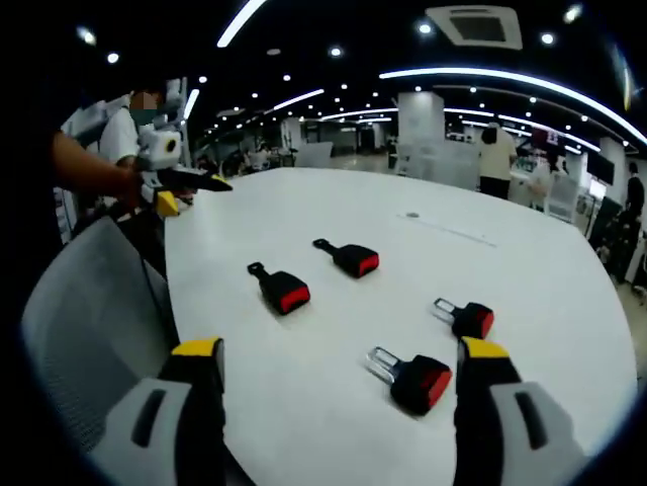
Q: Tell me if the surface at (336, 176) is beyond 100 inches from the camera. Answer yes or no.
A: no
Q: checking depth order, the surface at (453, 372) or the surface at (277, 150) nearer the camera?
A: the surface at (453, 372)
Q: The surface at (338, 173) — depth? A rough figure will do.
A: 50 inches
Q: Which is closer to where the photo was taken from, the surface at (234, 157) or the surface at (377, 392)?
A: the surface at (377, 392)
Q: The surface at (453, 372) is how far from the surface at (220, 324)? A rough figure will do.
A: 12 inches
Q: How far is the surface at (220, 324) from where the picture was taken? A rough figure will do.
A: 10 inches
